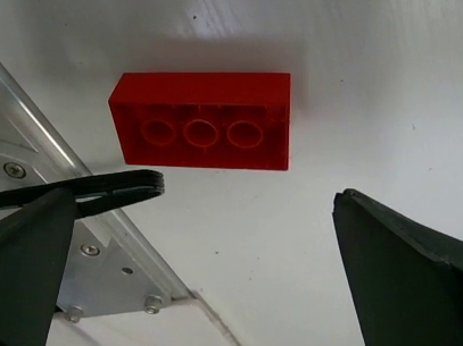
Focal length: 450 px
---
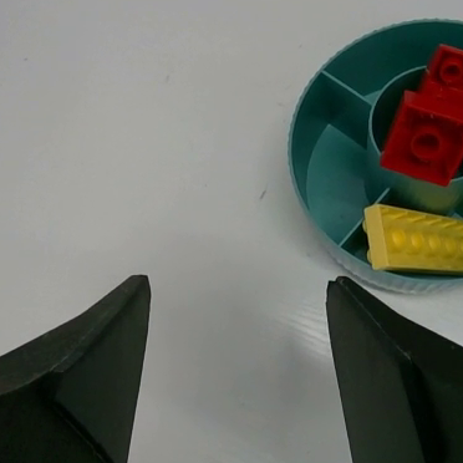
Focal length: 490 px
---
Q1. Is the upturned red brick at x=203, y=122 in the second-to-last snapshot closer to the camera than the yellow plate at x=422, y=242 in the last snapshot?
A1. Yep.

